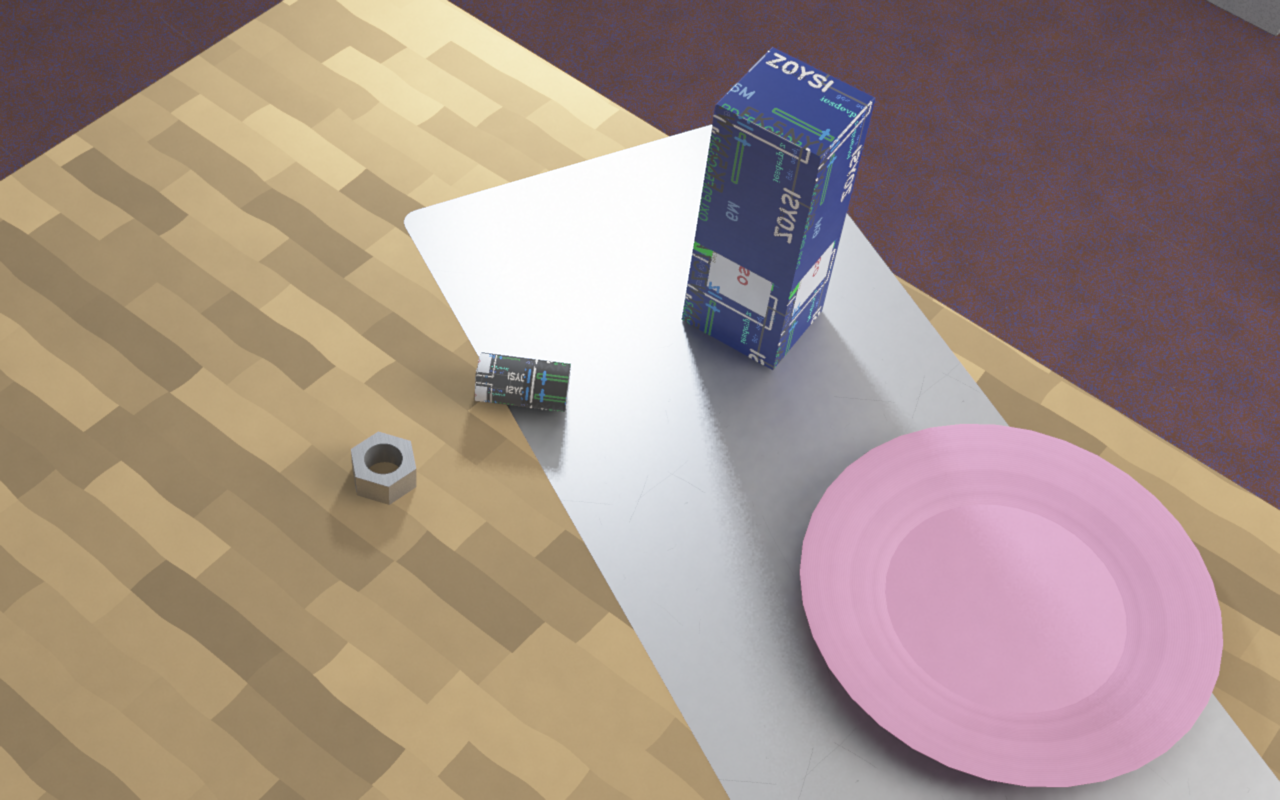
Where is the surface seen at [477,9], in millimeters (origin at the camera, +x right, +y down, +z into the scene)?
(-252, -605, 2815)

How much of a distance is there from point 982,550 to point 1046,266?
1.473 metres

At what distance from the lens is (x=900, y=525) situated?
3.868ft

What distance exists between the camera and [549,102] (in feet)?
4.622

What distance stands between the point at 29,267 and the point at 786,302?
524 millimetres

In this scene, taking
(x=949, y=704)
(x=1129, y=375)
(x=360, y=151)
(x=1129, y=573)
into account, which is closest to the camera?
(x=949, y=704)

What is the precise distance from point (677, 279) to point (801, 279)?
5.10 inches

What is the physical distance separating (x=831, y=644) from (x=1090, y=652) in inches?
6.57

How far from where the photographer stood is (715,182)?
1.168 m

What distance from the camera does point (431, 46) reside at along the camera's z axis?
4.716 ft

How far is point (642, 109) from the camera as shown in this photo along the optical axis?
2706 millimetres

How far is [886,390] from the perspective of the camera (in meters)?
1.257

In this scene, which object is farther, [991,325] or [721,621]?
[991,325]

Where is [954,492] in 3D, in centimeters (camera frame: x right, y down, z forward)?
(20.7, 6.1, 119.8)

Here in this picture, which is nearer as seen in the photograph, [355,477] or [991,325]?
[355,477]

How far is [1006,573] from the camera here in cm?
116.5

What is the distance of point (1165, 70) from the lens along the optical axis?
2867 millimetres
